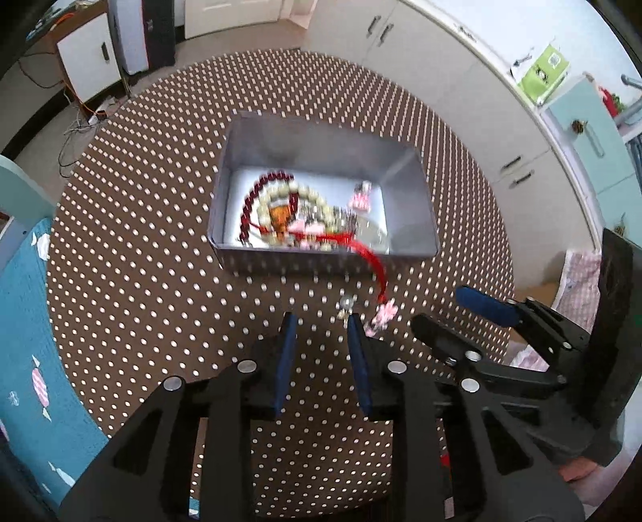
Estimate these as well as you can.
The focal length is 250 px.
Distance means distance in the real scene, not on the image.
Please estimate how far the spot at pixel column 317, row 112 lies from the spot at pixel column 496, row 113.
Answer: ~30.3in
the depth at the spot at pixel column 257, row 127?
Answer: I'd say 5.9in.
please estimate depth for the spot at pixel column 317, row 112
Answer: The spot at pixel column 317, row 112 sits about 9.4in away.
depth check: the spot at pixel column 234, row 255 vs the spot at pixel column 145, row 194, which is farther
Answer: The spot at pixel column 145, row 194 is the more distant one.
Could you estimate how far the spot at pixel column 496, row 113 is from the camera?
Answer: The spot at pixel column 496, row 113 sits about 22.6in away.
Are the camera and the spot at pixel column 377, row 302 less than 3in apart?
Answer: no
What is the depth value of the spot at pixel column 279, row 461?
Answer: About 5.8in.
